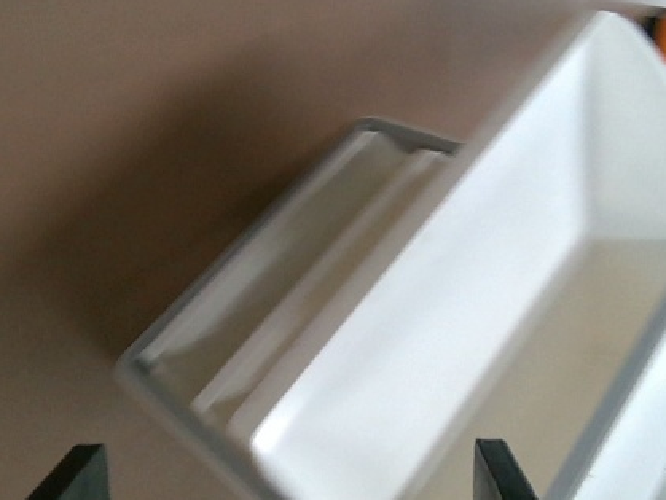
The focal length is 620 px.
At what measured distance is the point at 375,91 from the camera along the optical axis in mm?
523

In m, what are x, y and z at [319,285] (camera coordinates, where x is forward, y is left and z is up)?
(0.425, 0.009, -0.024)

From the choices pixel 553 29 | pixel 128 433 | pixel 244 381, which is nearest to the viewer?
pixel 244 381

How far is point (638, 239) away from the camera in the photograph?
385 millimetres

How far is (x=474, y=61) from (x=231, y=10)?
0.31 metres

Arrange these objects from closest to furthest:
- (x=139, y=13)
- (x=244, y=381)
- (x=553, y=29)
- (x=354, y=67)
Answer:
(x=139, y=13)
(x=244, y=381)
(x=354, y=67)
(x=553, y=29)

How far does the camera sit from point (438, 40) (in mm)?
563

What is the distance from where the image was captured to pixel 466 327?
0.33 m

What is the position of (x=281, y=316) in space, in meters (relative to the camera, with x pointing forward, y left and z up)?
(0.413, 0.034, -0.043)

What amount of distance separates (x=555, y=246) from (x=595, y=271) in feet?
0.14

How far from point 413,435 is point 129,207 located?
0.721 feet

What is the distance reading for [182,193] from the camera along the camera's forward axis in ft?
1.36

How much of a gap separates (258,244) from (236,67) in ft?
0.43

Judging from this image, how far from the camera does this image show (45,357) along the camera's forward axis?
38.5 cm

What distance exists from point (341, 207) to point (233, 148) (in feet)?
0.33

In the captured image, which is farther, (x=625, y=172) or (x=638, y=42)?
(x=625, y=172)

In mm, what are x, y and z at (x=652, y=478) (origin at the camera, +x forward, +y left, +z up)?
(456, -233, -167)

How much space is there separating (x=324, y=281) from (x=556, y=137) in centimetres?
18.1

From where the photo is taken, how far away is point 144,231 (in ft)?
1.33

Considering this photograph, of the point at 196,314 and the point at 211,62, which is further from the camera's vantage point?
the point at 196,314

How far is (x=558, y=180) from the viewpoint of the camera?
34.5 cm

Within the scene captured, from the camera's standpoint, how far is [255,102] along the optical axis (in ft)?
1.42

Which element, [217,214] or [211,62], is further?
[217,214]
